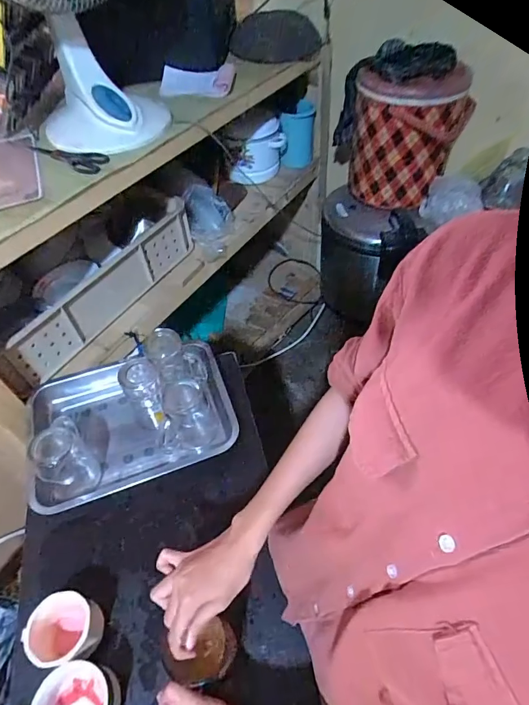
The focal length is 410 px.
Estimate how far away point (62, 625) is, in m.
0.50
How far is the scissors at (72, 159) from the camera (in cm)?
83.0
